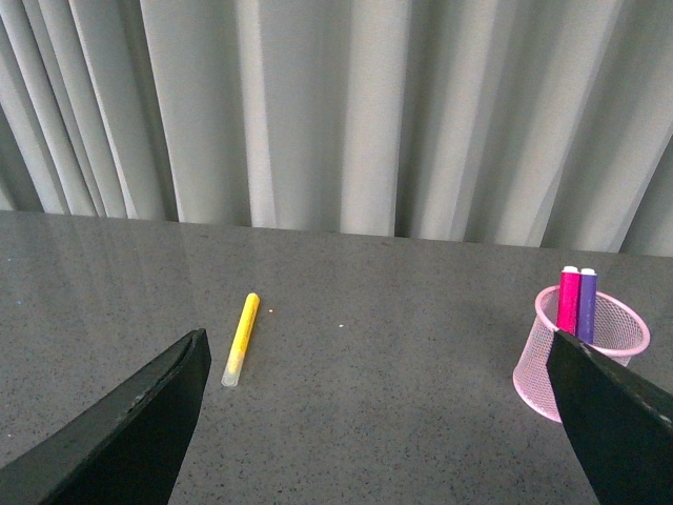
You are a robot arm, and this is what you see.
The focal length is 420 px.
Is 10cm more than the distance from the fingertips to the cup at <537, 370>? Answer in JSON.
Answer: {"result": false}
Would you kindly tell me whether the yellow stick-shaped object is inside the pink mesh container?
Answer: No, it is lying on the table.
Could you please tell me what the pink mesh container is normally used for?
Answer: Holding pens and markers
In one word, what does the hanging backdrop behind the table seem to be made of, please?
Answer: Fabric
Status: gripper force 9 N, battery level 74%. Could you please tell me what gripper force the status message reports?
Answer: The reported gripper force is 9 N.
